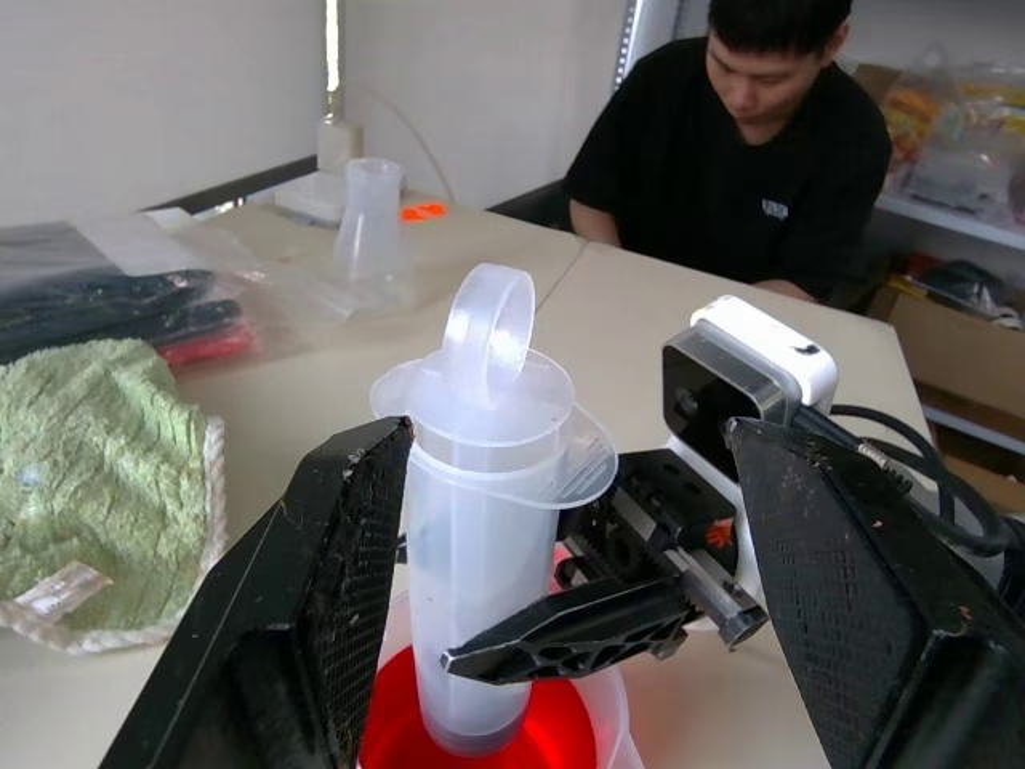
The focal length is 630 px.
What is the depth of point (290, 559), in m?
0.07
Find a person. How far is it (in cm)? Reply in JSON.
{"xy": [755, 144], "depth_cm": 95.4}
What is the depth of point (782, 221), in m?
1.00
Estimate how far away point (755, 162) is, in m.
0.96
